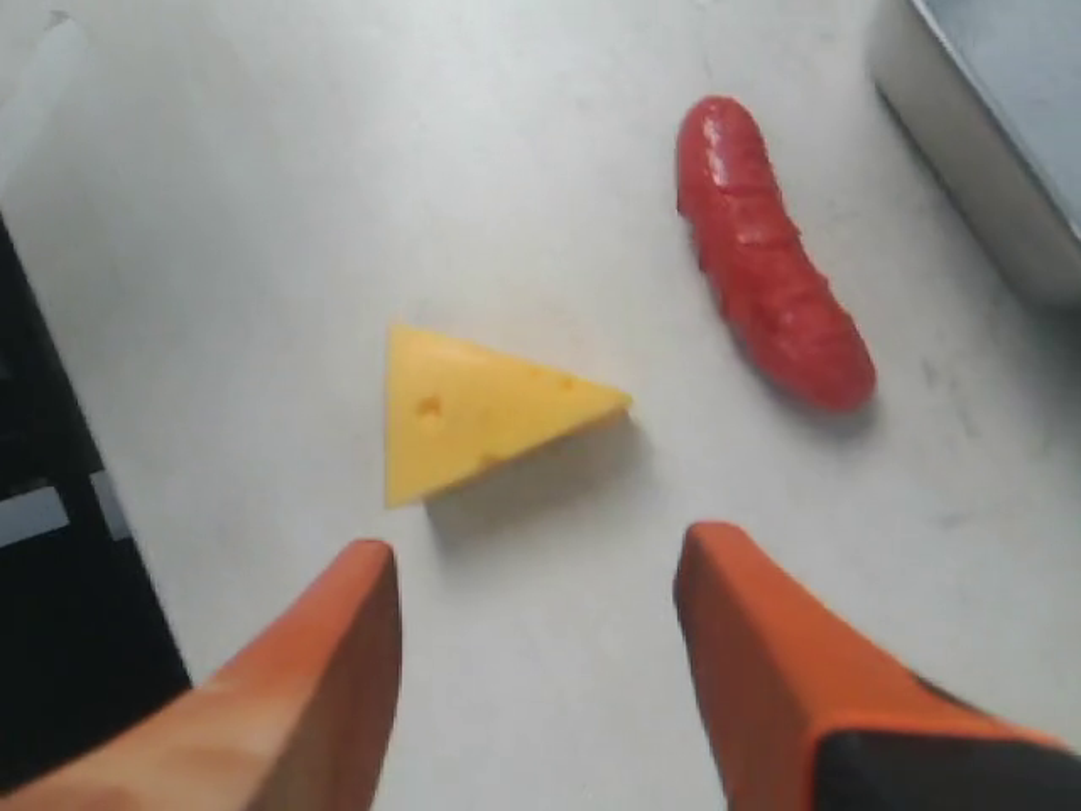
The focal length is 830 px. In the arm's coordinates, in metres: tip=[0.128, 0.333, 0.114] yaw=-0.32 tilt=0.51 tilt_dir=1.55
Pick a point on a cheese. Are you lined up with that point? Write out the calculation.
Cheese: at (470, 406)
Going straight down, the gripper lands at: (605, 541)
Error right in the image ≈ -0.034 m
Error up in the image ≈ 0.037 m
Image right, in the arm's axes = (cos(yaw), sin(yaw)) = (cos(-0.32), sin(-0.32)) = (0.949, -0.315)
Image up, in the arm's axes = (-sin(yaw), cos(yaw)) = (0.315, 0.949)
Move = error right × image right + error up × image up = -0.034 × (0.949, -0.315) + 0.037 × (0.315, 0.949) = (-0.021, 0.046) m
Target = tip + move = (0.128, 0.333) + (-0.021, 0.046) = (0.107, 0.379) m
Distance to move = √((-0.021)² + 0.046²) = 0.051 m
Lined up (within 0.02 m)? 0.051 ≥ 0.02, so no
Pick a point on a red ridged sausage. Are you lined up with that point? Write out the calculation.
Red ridged sausage: at (782, 311)
Going straight down, the gripper lands at: (605, 541)
Error right in the image ≈ 0.049 m
Error up in the image ≈ 0.065 m
Image right, in the arm's axes = (cos(yaw), sin(yaw)) = (cos(-0.32), sin(-0.32)) = (0.949, -0.315)
Image up, in the arm's axes = (-sin(yaw), cos(yaw)) = (0.315, 0.949)
Move = error right × image right + error up × image up = 0.049 × (0.949, -0.315) + 0.065 × (0.315, 0.949) = (0.067, 0.046) m
Target = tip + move = (0.128, 0.333) + (0.067, 0.046) = (0.195, 0.379) m
Distance to move = √(0.067² + 0.046²) = 0.081 m
Lined up (within 0.02 m)? 0.081 ≥ 0.02, so no
